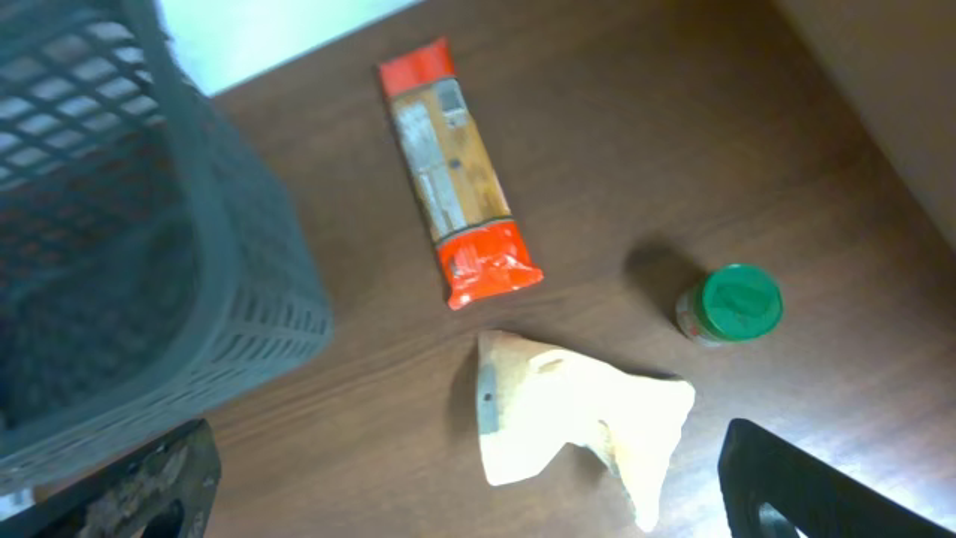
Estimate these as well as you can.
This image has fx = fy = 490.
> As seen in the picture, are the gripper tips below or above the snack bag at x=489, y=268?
below
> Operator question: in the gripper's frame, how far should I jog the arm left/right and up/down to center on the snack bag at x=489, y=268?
right: 1.3 centimetres, down: 13.7 centimetres
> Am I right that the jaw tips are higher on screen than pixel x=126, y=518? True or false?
true
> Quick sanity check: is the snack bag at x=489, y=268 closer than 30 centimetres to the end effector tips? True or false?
false
